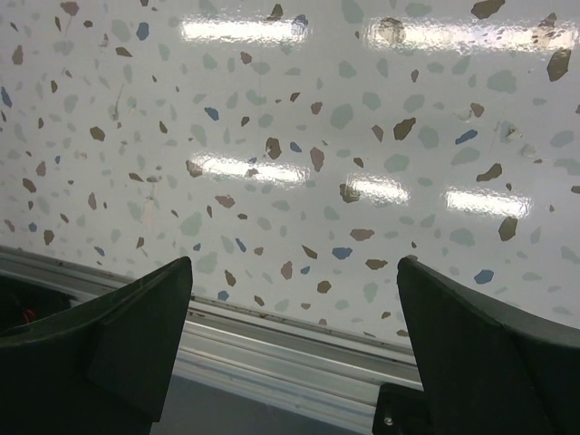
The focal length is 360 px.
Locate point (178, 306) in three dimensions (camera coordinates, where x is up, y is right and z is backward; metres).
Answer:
(-0.031, -0.044, -0.132)

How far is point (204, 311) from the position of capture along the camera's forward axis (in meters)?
0.408

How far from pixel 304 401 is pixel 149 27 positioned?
409mm

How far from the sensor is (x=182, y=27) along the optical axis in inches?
11.89

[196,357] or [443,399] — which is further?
[196,357]

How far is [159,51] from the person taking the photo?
0.315 meters

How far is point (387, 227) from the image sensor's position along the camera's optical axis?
0.308 meters

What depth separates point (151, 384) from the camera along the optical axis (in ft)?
0.353

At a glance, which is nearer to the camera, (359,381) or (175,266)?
(175,266)

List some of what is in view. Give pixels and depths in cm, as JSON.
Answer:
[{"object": "aluminium rail", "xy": [299, 348], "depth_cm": 38.1}]

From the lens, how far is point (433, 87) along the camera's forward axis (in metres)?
0.261

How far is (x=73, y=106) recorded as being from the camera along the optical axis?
364 millimetres

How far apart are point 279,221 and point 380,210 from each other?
94 millimetres

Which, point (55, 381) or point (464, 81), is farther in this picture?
point (464, 81)

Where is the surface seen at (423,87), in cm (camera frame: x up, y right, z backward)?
(10.1, 9.4, -26.3)

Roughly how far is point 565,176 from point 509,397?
0.248 metres

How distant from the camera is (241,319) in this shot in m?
0.394

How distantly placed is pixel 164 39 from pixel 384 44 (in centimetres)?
19.0
